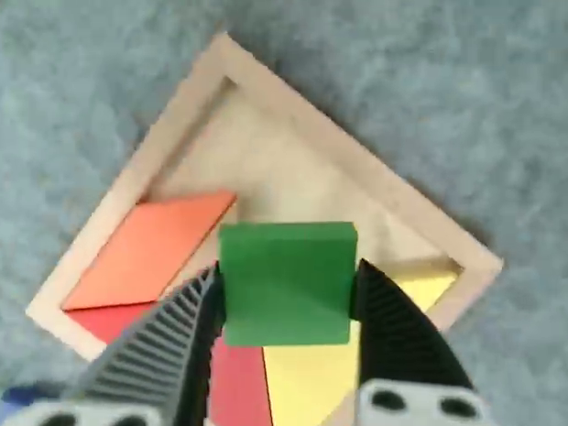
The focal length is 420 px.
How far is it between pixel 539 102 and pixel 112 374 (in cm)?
12.6

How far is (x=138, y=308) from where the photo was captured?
0.466 feet

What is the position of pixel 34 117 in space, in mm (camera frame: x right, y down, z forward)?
(-73, -28, 121)

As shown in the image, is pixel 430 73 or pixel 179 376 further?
pixel 430 73

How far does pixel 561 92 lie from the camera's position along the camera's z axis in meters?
0.116

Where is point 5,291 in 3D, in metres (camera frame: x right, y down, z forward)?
(-0.098, 0.028, 0.145)

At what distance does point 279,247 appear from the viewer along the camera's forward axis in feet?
0.359

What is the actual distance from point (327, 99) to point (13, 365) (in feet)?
0.485

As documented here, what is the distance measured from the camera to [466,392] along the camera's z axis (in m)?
0.074

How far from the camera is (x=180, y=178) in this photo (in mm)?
130

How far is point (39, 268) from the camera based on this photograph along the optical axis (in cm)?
14.0

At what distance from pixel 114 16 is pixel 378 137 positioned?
0.264ft

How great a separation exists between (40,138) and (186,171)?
44 mm

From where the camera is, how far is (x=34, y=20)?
4.39 inches

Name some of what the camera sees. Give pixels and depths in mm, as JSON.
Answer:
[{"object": "green square", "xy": [287, 305], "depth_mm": 116}, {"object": "orange parallelogram", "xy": [149, 250], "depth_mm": 135}, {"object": "yellow triangle", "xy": [310, 382], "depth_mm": 147}, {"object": "square wooden tray", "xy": [173, 113], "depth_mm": 117}]

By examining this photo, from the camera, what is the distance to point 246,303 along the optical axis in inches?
4.53

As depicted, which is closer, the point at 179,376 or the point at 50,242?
the point at 179,376
